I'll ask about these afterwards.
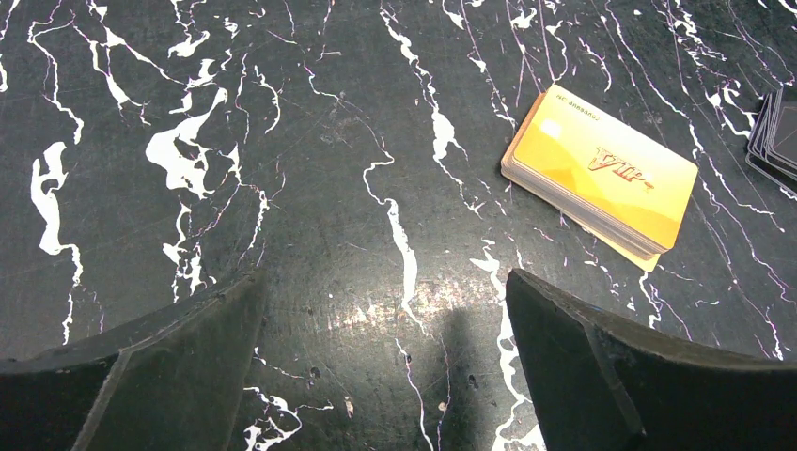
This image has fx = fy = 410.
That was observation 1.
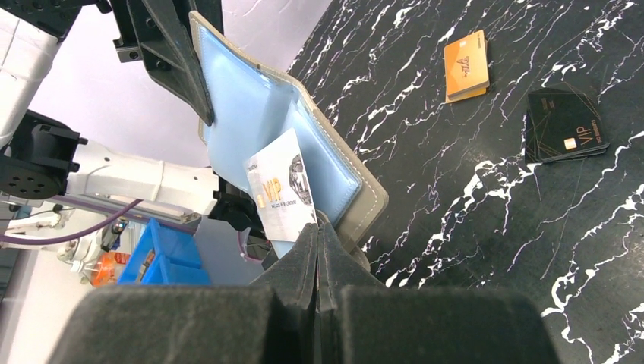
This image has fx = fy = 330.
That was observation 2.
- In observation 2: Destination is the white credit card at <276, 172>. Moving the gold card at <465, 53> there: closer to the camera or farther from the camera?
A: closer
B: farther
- A
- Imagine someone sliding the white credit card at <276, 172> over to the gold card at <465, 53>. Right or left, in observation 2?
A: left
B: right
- B
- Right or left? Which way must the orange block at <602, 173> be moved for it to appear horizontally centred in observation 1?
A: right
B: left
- B
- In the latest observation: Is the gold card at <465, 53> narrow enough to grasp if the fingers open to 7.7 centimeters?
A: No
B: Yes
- B
